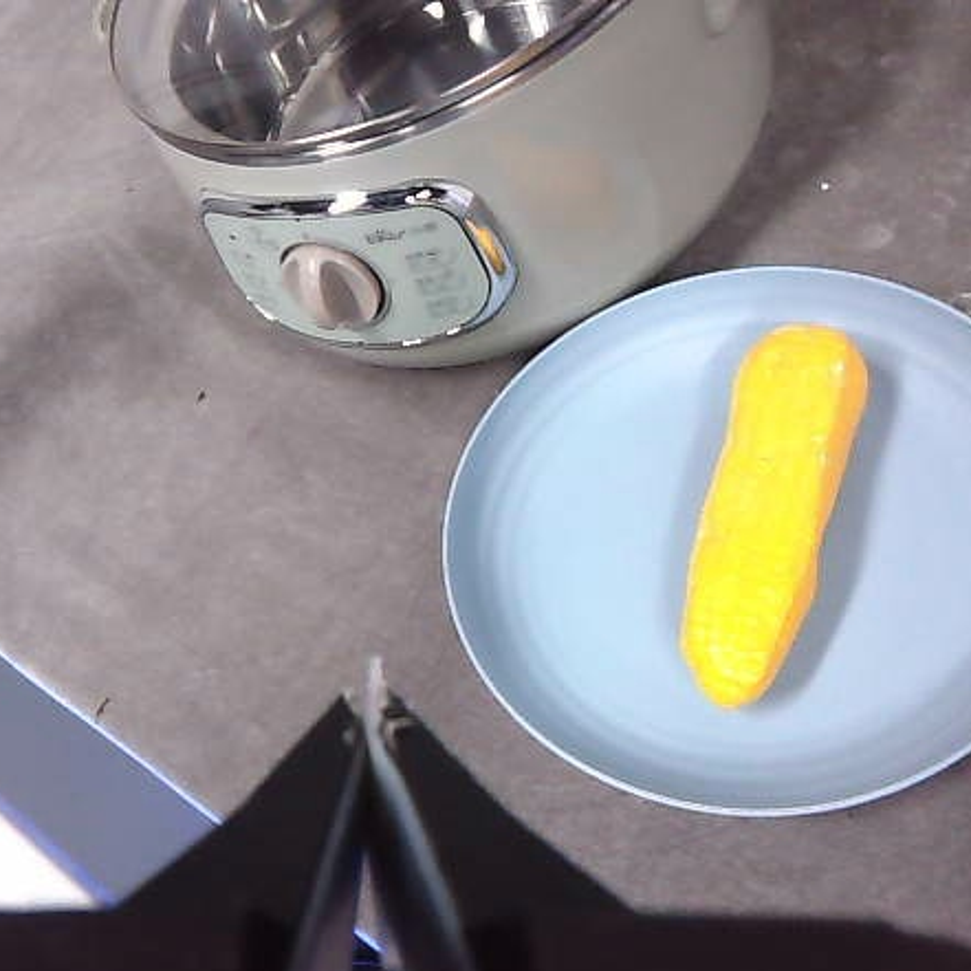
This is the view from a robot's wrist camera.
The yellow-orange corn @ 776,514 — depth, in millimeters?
approximately 308 mm

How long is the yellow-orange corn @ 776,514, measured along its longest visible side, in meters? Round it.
approximately 0.13 m

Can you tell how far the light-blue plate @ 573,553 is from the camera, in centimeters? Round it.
approximately 36 cm

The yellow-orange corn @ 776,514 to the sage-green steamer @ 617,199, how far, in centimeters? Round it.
approximately 12 cm

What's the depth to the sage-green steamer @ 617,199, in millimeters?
approximately 349 mm

